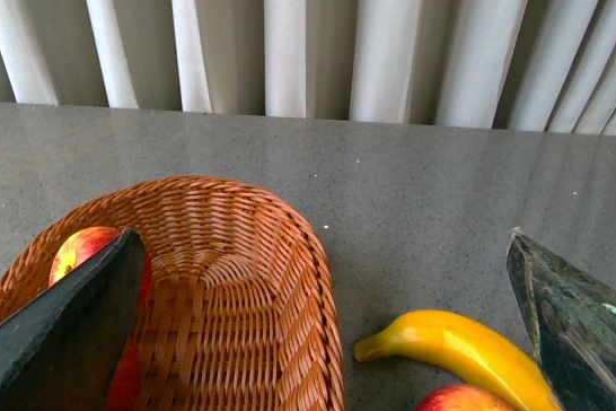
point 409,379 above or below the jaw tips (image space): below
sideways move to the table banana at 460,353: right: 120 mm
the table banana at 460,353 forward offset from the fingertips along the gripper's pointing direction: 126 mm
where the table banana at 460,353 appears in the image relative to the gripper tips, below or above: below
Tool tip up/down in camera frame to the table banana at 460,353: down
